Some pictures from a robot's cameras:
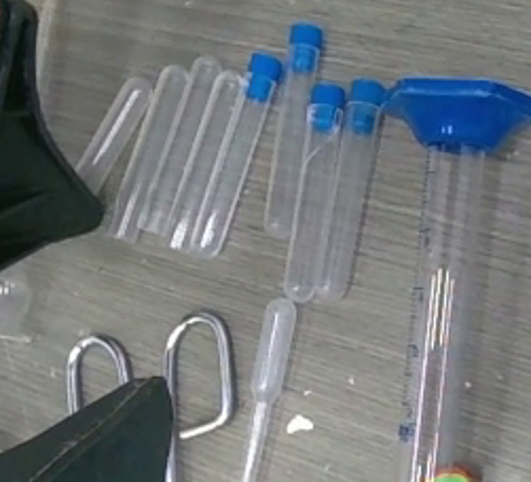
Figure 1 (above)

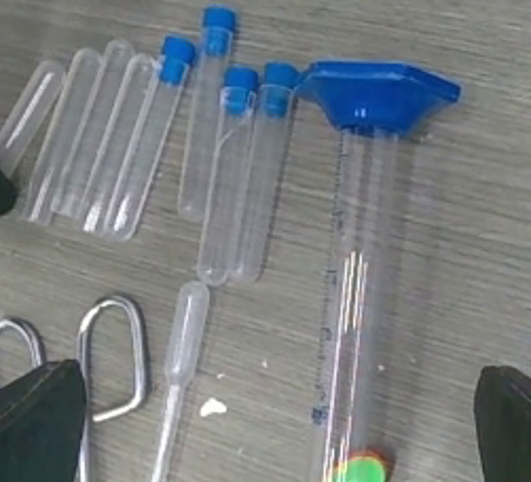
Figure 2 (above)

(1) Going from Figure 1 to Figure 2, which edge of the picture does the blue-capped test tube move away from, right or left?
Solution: Right.
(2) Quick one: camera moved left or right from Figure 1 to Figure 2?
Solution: Right.
